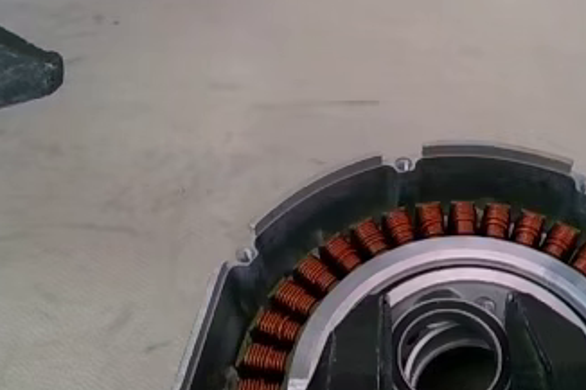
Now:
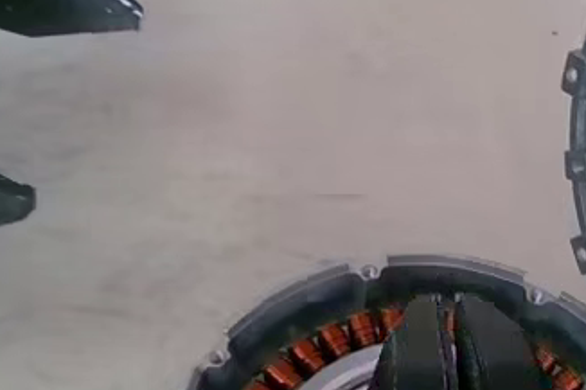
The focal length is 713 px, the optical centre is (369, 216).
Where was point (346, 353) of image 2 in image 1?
[382, 250]
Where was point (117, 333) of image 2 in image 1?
[127, 248]
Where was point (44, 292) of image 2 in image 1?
[45, 208]
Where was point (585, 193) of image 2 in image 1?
out of view
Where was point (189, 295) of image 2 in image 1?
[202, 208]
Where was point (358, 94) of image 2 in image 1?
out of view
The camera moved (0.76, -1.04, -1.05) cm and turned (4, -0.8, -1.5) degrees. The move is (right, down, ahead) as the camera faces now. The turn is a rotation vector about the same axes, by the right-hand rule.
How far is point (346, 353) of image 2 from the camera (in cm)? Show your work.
Match in image 1: (382, 250)
Lens distortion: small
Without the rotation = (382, 250) rotated by (-4, 0.8, 1.5) degrees = (391, 301)
Shift in y = 301 − 353 = -52 px
Pixels from centre = 301 − 216 = 85 px
Depth = (focal length × move down − pixels from centre × move ahead) ÷ shift = (713 × (-1.04) − 85 × (-1.05)) ÷ (-52) = (-741.52 − (-89.25)) ÷ (-52) = -652.27 ÷ (-52) = 12.5 cm
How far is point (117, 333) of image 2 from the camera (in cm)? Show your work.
Match in image 1: (127, 248)
Lens distortion: small
Without the rotation = (127, 248) rotated by (-4, 0.8, 1.5) degrees = (135, 292)
Shift in y = 292 − 333 = -41 px
Pixels from centre = 292 − 216 = 76 px
Depth = (focal length × move down − pixels from centre × move ahead) ÷ shift = (713 × (-1.04) − 76 × (-1.05)) ÷ (-41) = (-741.52 − (-79.8)) ÷ (-41) = -661.72 ÷ (-41) = 16.1 cm
